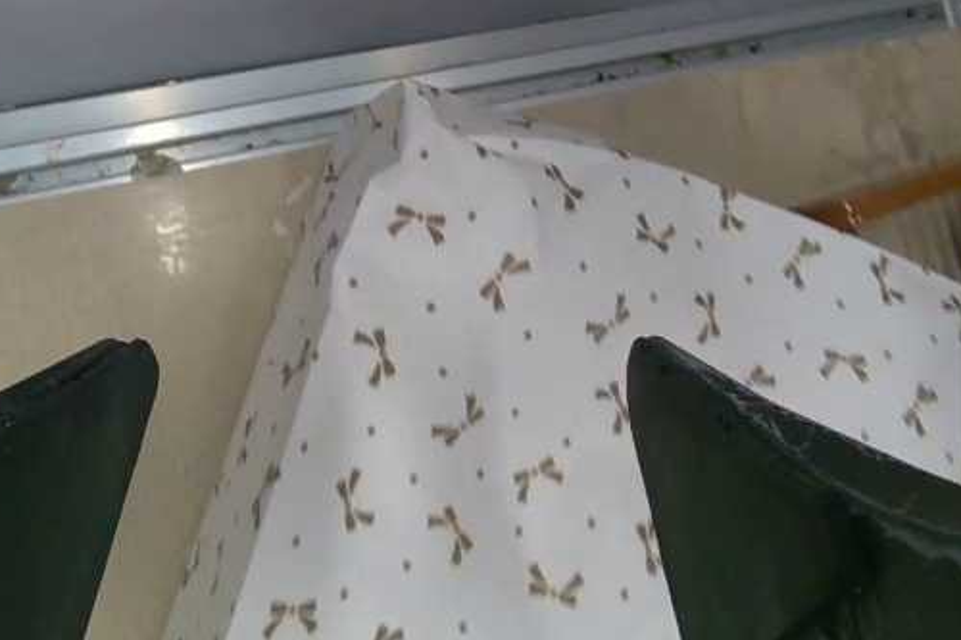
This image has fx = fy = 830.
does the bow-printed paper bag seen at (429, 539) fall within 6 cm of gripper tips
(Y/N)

N.

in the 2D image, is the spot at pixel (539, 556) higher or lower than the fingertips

Lower.

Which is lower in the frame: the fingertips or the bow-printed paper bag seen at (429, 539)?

The bow-printed paper bag seen at (429, 539).

